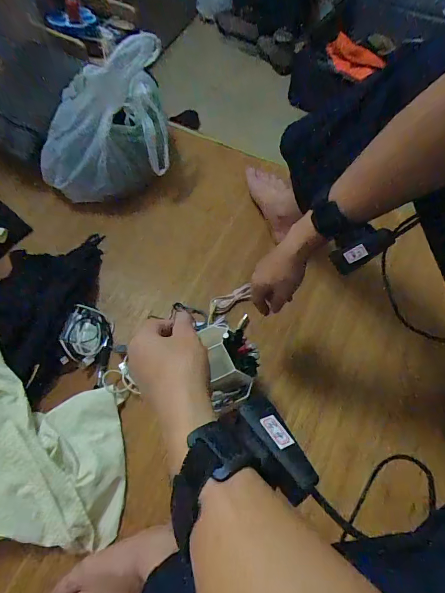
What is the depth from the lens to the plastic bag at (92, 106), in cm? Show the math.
Opposite edges: (128, 36), (128, 195)
Actual size across the line of sight ≈ 32.7 cm
Size in pixels = 195 − 36 = 159 px
Focal length ≈ 350 px
Depth = focal length × actual size / size in pixels = 350 × 32.7 / 159 = 72.0 cm
